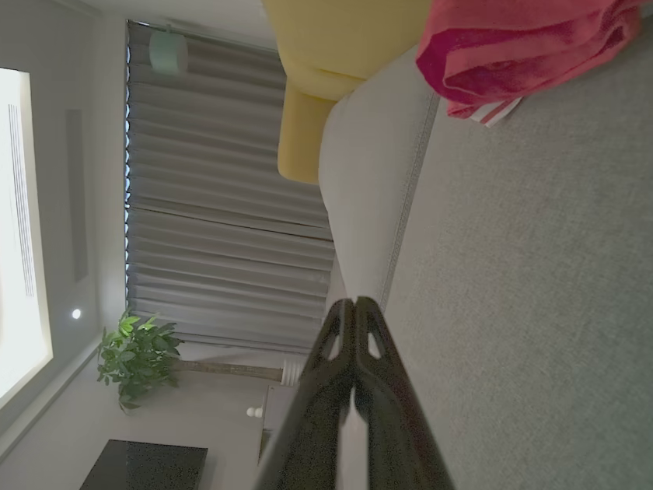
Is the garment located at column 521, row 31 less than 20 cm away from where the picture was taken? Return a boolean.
true

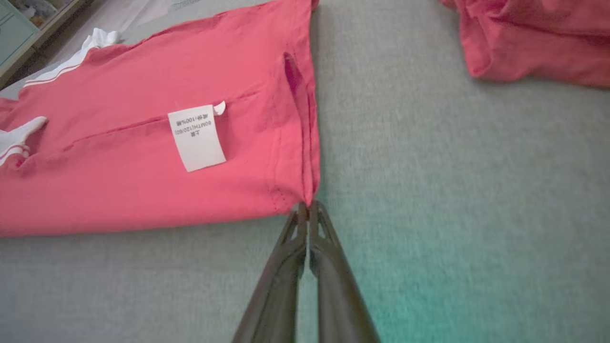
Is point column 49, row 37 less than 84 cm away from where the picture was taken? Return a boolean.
false

